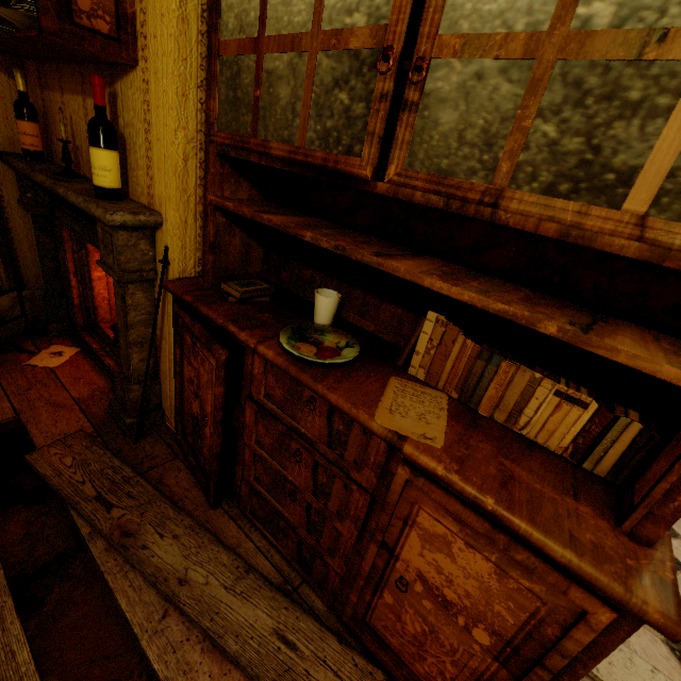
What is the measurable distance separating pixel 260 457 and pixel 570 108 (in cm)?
148

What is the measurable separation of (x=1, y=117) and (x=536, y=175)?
3.17 metres

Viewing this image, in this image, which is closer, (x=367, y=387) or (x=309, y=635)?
(x=367, y=387)

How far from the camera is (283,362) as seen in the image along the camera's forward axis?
1.15m

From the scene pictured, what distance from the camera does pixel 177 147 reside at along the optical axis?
1.37 meters

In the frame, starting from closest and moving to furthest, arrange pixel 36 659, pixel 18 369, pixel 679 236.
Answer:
pixel 679 236 → pixel 36 659 → pixel 18 369

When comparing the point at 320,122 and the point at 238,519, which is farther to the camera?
the point at 238,519

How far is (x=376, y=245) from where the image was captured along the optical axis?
1199 millimetres

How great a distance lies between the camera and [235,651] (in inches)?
45.9

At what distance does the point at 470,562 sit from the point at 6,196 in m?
3.42

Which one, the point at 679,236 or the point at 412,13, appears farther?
the point at 412,13

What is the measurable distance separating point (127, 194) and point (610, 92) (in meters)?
1.90

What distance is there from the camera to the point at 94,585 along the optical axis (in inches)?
51.4

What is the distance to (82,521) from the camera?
1479mm

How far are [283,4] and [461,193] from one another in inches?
30.7

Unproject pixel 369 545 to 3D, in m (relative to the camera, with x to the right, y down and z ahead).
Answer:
(0.10, 0.67, 1.11)

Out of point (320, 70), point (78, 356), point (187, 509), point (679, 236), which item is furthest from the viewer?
point (78, 356)

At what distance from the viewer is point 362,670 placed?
3.90 feet

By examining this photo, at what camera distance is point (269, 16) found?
1.03m

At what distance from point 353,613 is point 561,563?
2.93 feet

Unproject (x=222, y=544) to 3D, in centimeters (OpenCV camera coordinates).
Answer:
(-51, 88, 147)

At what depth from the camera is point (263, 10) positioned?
1.04 m

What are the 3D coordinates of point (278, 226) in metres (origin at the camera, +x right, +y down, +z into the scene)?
(-0.23, -0.42, 1.25)
